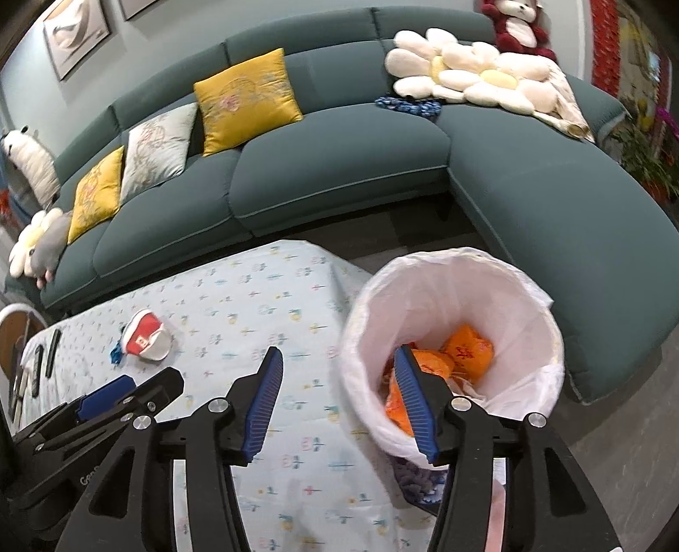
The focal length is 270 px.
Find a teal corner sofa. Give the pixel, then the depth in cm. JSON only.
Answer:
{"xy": [337, 168], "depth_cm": 73.4}

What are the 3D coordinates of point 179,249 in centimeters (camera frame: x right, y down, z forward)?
(-54.5, -9.6, 80.4)

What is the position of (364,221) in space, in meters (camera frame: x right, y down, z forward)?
(0.104, -0.226, 1.109)

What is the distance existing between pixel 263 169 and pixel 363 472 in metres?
0.796

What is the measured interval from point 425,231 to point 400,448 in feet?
3.049

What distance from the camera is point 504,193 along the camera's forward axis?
0.523 metres

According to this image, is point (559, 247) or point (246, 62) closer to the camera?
point (559, 247)

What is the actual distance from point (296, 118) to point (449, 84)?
65.9 centimetres

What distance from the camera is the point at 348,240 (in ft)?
3.494

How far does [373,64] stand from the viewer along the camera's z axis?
94.8cm

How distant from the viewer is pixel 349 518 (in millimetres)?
183

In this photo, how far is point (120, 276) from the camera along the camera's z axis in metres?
0.819

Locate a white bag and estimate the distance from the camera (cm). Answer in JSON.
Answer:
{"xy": [459, 299], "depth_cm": 38.0}

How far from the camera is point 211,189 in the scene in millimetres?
781

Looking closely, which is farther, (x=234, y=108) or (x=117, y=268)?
(x=234, y=108)

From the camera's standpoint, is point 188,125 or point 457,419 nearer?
point 457,419

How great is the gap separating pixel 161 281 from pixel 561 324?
0.767 m

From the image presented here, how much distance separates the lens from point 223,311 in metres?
0.376

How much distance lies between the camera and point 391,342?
416 mm
